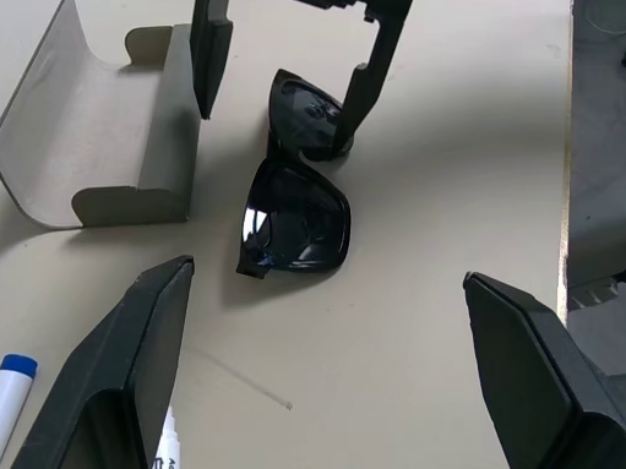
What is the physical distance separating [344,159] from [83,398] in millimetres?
227

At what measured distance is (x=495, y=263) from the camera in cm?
23.6

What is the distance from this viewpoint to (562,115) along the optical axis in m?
0.305

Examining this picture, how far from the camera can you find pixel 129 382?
78 millimetres

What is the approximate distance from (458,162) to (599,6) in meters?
1.988

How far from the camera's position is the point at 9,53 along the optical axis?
361mm

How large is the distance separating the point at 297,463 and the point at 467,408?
0.071 meters

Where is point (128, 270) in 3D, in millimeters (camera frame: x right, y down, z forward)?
(-92, 18, 234)

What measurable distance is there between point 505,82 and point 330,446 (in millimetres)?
260

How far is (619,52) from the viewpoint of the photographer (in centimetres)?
165.5

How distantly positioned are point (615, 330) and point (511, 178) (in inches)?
36.95

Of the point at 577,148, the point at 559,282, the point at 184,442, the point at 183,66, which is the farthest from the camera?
the point at 577,148

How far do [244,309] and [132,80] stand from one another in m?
0.203

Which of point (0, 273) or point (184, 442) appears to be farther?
point (0, 273)

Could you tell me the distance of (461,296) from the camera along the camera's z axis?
0.736ft

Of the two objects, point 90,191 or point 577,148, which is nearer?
point 90,191

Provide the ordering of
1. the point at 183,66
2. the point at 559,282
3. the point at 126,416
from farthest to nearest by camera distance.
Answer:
the point at 183,66 → the point at 559,282 → the point at 126,416

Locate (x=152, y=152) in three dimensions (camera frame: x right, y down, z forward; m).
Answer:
(-0.083, -0.042, 0.246)

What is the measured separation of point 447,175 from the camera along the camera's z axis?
273mm

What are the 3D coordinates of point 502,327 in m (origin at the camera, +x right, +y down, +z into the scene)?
(0.041, 0.020, 0.105)

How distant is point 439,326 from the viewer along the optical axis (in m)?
0.215

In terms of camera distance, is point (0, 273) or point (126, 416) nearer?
point (126, 416)

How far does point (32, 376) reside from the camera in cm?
19.4
